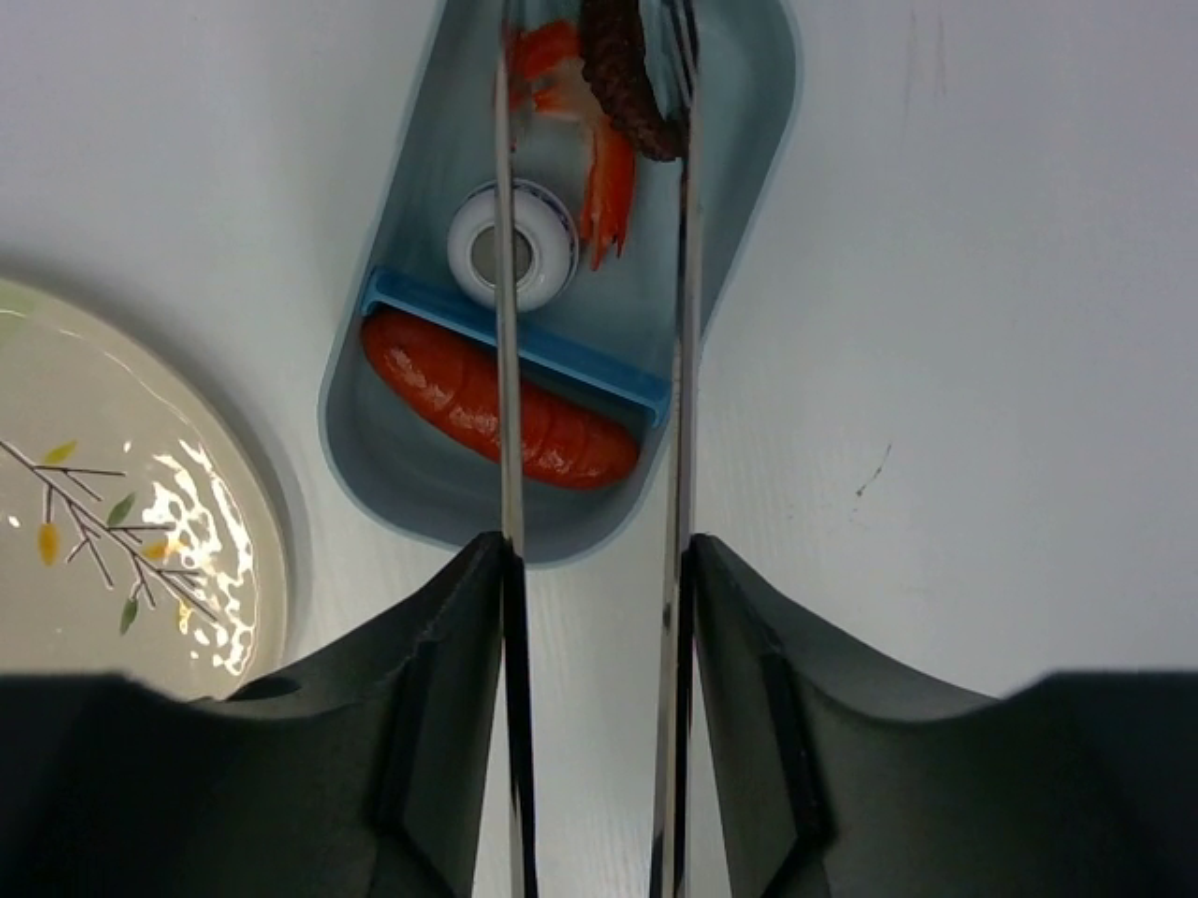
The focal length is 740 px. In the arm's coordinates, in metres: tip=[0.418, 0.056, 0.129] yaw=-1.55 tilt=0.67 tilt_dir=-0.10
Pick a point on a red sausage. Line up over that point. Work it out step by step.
Red sausage: at (575, 449)
Going straight down, the gripper lands at: (575, 463)
Error right in the image ≈ -0.001 m
Error up in the image ≈ 0.005 m
Image right, in the arm's axes = (cos(yaw), sin(yaw)) = (cos(-1.55), sin(-1.55)) = (0.021, -1.000)
Image up, in the arm's axes = (-sin(yaw), cos(yaw)) = (1.000, 0.021)
Move = error right * image right + error up * image up = -0.001 * (0.021, -1.000) + 0.005 * (1.000, 0.021) = (0.005, 0.001) m
Goal = tip + move = (0.418, 0.056) + (0.005, 0.001) = (0.423, 0.057) m
Length of the move = sqrt(0.005^2 + 0.001^2) = 0.005 m
Lined up to begin with (within 0.02 m)? 0.005 < 0.02, so yes
